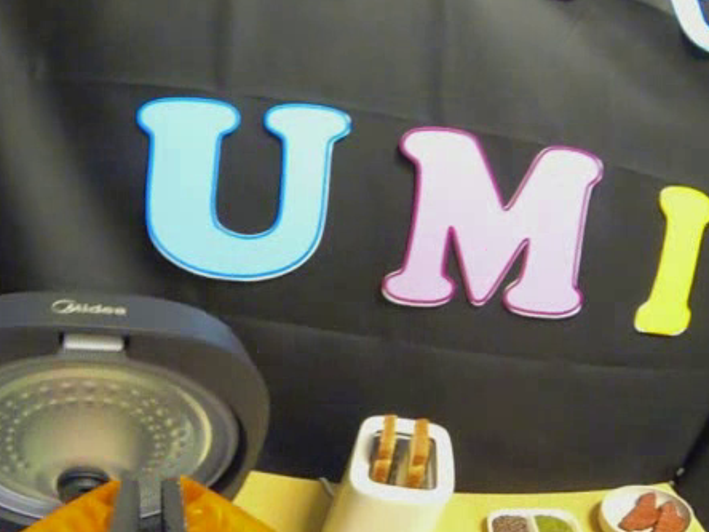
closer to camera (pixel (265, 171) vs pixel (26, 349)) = Pixel (26, 349)
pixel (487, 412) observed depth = 82 cm
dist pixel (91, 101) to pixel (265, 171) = 33 cm
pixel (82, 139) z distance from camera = 74 cm
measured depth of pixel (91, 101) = 74 cm
